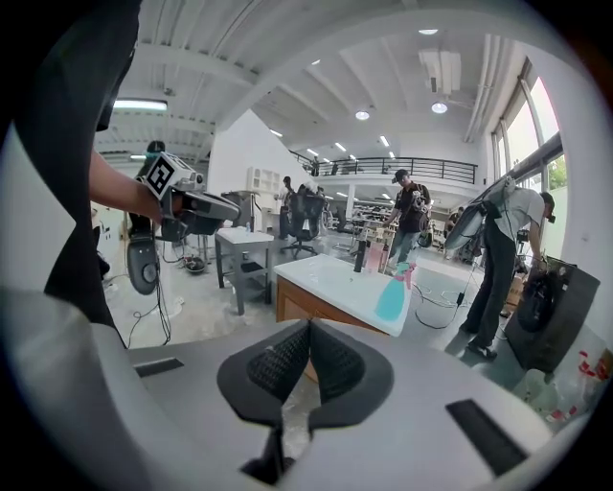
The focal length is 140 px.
Prompt: Which has more distance from the camera: the point at (288, 161) or the point at (335, 200)? Answer in a sentence.
Response: The more distant is the point at (335, 200).

Prompt: How far away from the viewer does the point at (398, 312) sit? Answer in a sentence.
Response: It's about 0.41 m away.

Prompt: Is the point at (396, 323) nearer the camera than the point at (236, 283) is?
Response: Yes

Prompt: Along the viewing direction, how far away is the point at (246, 146)? Tell me briefly.
Response: 3.36 m, roughly.

Prompt: How far away does the point at (214, 125) sit from the point where this was shot? Answer in a sentence.
Response: The point at (214, 125) sits about 2.39 m away.

